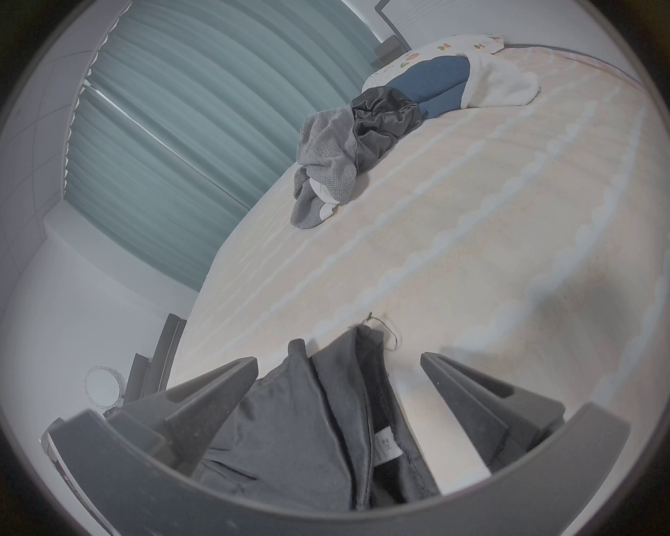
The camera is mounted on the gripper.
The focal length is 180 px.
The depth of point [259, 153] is 121.2 centimeters.
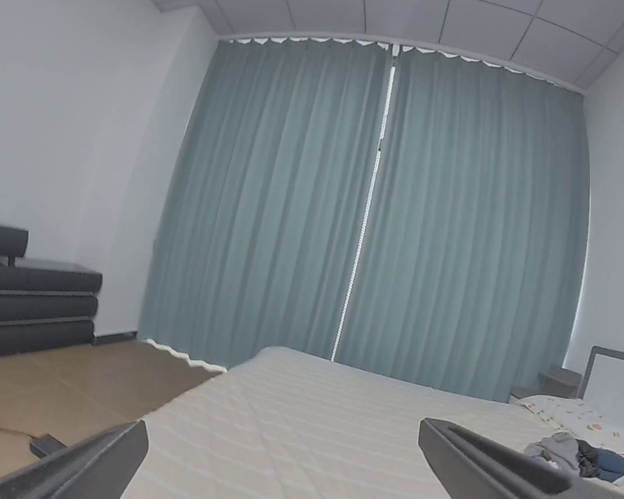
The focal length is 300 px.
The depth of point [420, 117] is 212.1 centimeters.
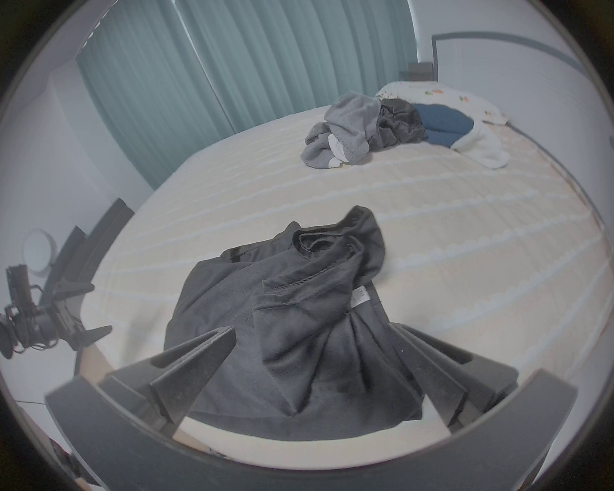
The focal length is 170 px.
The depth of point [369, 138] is 32.4 centimeters.
